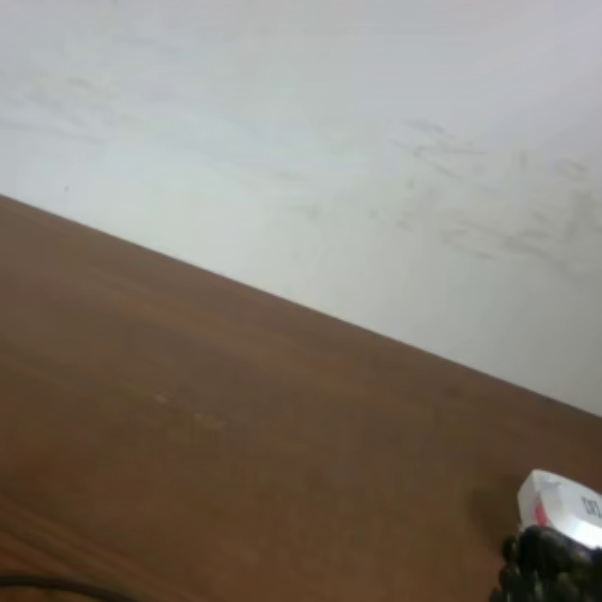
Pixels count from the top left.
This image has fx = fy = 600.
the white adapter seen at (x=562, y=506) depth (mm): 337
